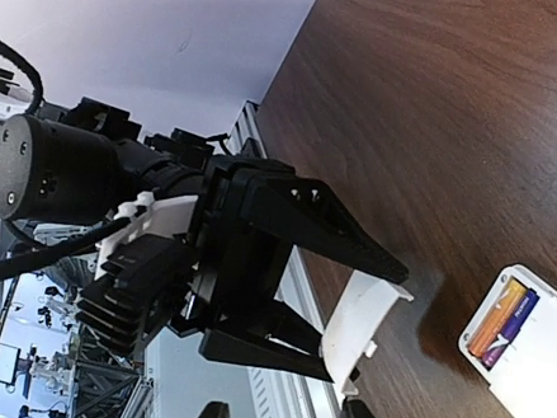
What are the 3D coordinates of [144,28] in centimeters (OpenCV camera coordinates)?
(-21.0, -28.0, 61.0)

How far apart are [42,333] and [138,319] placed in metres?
4.051

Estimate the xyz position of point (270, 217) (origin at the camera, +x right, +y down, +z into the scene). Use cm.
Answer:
(-0.3, 0.4, 19.2)

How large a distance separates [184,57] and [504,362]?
626 mm

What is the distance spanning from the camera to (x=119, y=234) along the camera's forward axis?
15.9 cm

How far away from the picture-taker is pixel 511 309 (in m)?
0.181

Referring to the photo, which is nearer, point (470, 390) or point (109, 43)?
point (470, 390)

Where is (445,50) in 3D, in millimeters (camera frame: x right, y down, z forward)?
(127, -119, 294)

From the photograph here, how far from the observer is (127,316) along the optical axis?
131mm

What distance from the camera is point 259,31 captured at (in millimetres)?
645

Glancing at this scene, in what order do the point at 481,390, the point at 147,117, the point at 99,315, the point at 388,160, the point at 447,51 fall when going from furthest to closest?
the point at 147,117 → the point at 388,160 → the point at 447,51 → the point at 481,390 → the point at 99,315

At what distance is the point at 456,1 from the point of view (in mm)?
295

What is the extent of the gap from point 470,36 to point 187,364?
0.568m

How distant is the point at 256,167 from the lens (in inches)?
8.31

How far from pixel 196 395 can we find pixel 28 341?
3.541 m

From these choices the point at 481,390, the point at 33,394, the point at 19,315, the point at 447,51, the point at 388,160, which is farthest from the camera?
the point at 19,315

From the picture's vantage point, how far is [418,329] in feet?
0.827

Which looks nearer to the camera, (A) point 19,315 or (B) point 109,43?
(B) point 109,43

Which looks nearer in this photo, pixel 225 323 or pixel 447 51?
pixel 225 323

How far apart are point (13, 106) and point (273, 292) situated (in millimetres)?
263

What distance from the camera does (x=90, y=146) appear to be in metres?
0.214

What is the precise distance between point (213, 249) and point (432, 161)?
16.5 cm

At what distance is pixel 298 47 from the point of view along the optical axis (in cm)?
58.2
